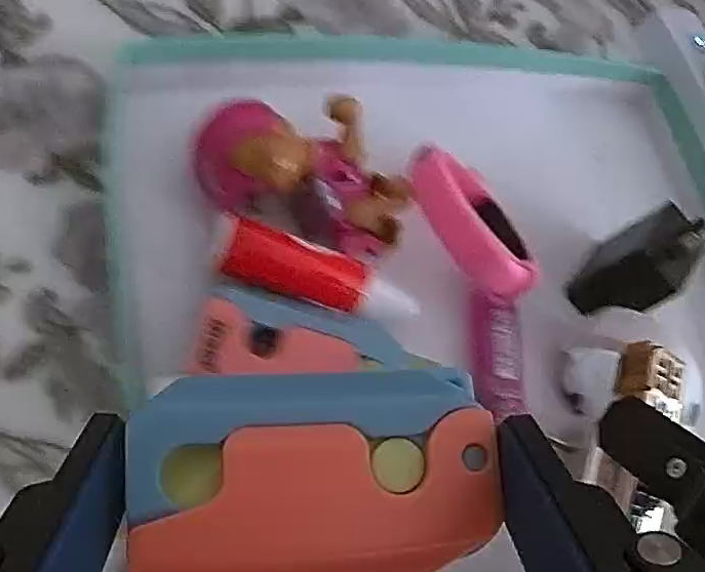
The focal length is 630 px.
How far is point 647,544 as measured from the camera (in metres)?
0.075

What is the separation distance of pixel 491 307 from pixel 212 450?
16.2cm

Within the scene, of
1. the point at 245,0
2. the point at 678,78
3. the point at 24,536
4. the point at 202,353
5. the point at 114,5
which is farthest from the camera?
the point at 678,78

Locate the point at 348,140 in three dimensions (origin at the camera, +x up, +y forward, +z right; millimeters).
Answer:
(53, 225, -1)

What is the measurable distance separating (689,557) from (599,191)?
10.07 inches

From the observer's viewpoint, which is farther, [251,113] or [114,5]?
[114,5]

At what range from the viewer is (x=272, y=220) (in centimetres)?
22.6

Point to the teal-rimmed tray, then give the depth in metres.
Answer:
(684, 132), 0.310 metres

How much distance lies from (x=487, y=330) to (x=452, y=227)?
0.155 ft

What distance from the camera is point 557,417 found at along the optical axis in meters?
0.247

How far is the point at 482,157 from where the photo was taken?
281mm

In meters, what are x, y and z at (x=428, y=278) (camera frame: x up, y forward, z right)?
(0.003, 0.249, 0.030)

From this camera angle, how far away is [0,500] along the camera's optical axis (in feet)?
0.568

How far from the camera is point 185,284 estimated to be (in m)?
0.217

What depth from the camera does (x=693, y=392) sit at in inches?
8.61

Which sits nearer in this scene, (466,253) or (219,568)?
(219,568)

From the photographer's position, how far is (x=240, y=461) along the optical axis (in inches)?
3.89

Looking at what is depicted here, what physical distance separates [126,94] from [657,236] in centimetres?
21.9
